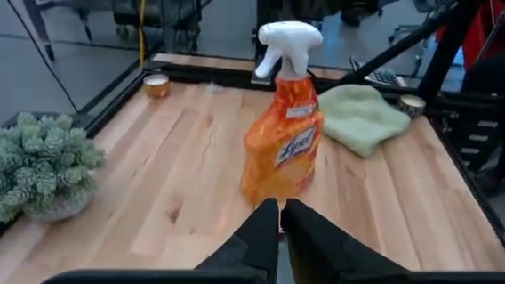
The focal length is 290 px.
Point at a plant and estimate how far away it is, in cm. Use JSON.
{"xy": [34, 165], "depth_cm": 35.6}
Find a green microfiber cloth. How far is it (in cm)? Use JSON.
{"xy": [364, 121], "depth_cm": 63.4}
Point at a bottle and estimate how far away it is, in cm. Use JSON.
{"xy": [283, 134], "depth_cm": 39.4}
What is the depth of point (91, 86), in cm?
243.2
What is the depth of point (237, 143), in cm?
59.5
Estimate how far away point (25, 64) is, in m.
2.63
